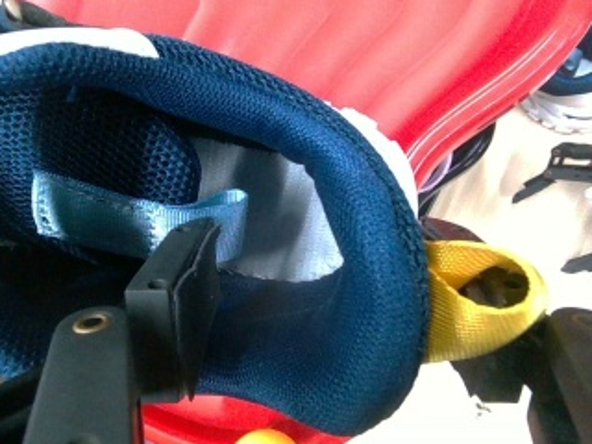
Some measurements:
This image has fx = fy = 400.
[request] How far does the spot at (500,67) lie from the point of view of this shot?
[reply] Maybe 0.162 metres.
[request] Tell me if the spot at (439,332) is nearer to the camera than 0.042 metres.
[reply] No
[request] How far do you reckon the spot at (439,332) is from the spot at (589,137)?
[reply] Looks like 0.457 metres.
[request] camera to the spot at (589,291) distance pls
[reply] I'd estimate 0.421 metres.
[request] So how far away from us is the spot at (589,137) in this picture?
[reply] Its depth is about 0.424 metres.
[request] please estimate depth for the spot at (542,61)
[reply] It's 0.157 metres away.
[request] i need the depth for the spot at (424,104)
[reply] It's 0.173 metres away.
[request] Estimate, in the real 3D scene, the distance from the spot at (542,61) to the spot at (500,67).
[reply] roughly 0.015 metres
